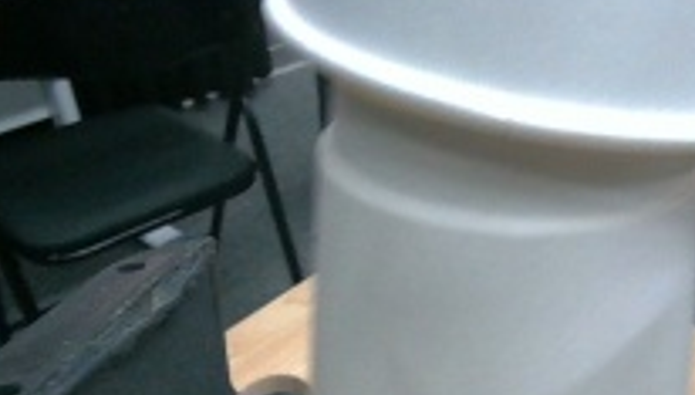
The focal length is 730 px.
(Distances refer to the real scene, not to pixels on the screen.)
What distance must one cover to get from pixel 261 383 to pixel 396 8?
0.479 metres

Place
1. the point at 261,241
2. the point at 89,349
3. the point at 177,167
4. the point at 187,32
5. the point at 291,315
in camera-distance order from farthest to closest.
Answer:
the point at 261,241, the point at 177,167, the point at 187,32, the point at 291,315, the point at 89,349

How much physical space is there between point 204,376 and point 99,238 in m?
1.071

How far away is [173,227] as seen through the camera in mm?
1904

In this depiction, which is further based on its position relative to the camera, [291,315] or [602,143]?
[291,315]

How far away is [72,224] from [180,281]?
1.088m

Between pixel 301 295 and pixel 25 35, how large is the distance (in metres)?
0.565

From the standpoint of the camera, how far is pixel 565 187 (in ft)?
0.303

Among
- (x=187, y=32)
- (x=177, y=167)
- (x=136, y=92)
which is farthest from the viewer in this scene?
(x=136, y=92)

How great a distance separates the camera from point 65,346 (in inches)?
3.00

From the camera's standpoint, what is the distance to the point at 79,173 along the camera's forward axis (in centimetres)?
125.8

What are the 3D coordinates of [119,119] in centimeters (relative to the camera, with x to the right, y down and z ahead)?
(-40.2, -13.7, 144.1)

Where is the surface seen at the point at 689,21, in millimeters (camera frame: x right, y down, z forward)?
(39, -20, 80)

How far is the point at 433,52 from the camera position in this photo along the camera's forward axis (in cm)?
8.4

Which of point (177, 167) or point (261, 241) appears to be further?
point (261, 241)

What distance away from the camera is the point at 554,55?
8.0 cm

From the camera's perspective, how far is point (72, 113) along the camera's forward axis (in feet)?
6.825

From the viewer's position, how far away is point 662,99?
8.3 centimetres

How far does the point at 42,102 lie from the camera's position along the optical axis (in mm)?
2068

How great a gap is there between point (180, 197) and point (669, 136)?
111.6 cm

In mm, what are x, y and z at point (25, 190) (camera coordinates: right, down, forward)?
(-476, -7, 1216)

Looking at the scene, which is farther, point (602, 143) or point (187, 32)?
point (187, 32)

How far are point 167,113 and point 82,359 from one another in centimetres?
141.7
